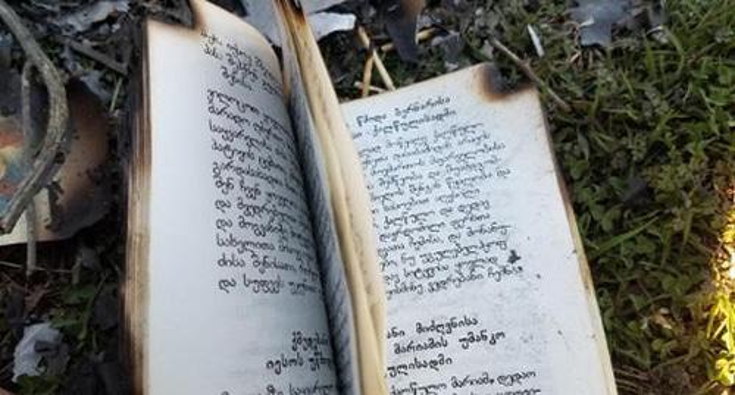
1. What would you say the width of the right page of book at (478, 244) is? Use m. Tell me briefly.
Somewhere near 0.085 m.
2. Determine the distance from the right page of book at (478, 244) to the book page at (324, 223). Use m. Tell me briefly.
Close to 0.124 m.
